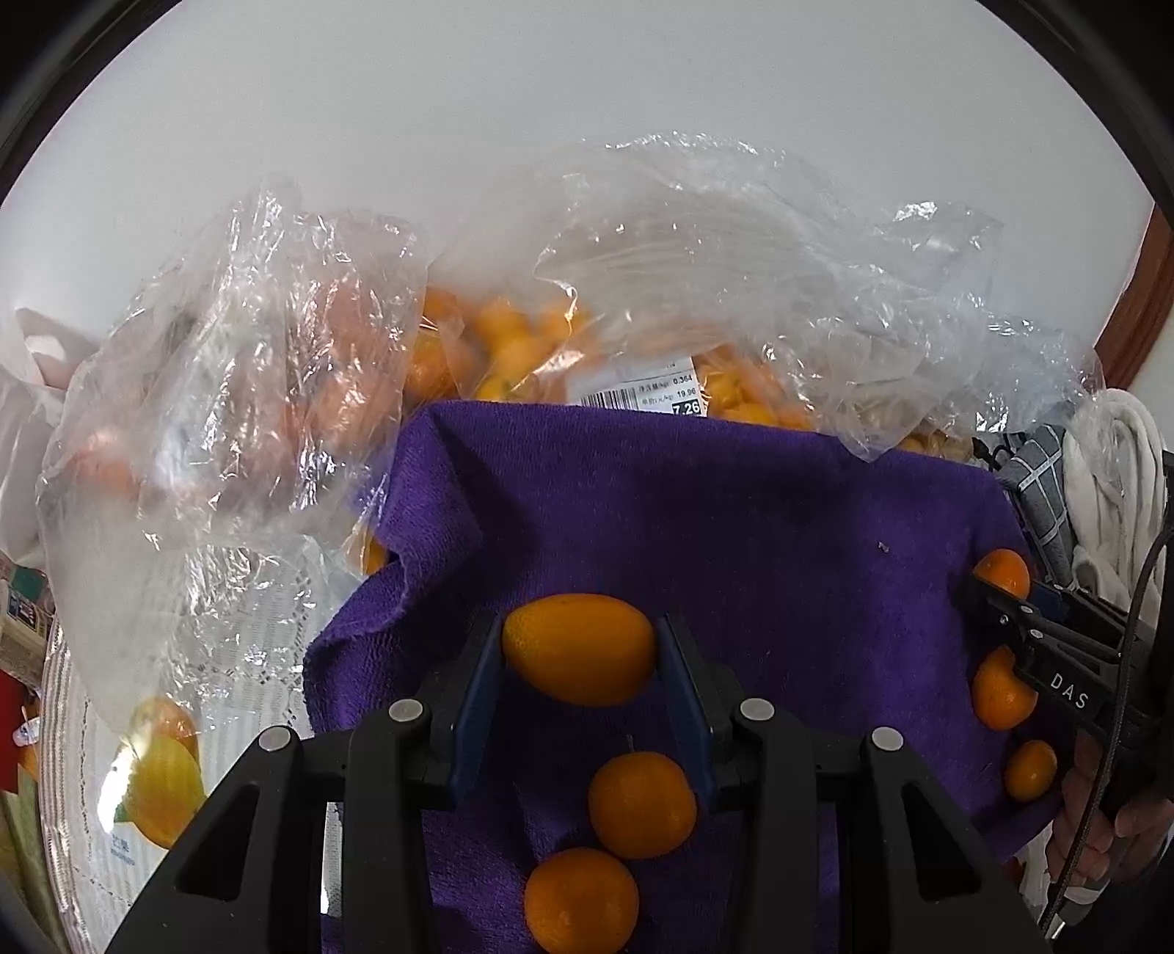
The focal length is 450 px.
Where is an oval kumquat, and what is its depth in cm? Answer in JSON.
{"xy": [578, 648], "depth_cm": 10.7}
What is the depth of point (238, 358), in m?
0.13
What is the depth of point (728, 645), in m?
0.15
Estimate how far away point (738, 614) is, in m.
0.16
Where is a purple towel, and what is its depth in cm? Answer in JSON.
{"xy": [698, 529], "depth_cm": 17.9}
